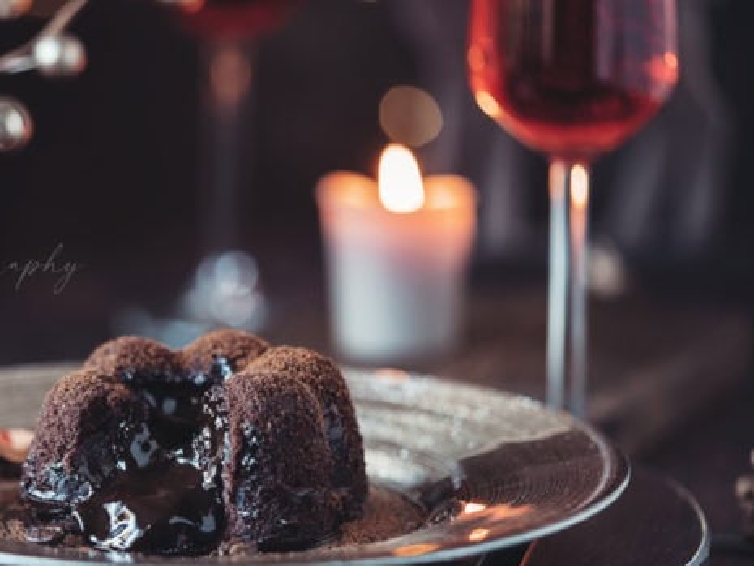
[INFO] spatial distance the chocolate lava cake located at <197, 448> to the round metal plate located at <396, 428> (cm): 8.5
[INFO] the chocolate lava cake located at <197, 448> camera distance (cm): 59.8
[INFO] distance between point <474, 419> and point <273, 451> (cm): 8.9
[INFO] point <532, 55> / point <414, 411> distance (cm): 10.6
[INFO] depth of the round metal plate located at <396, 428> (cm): 66.3
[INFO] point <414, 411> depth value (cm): 66.7
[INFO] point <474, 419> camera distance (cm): 65.1
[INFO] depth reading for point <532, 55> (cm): 68.3
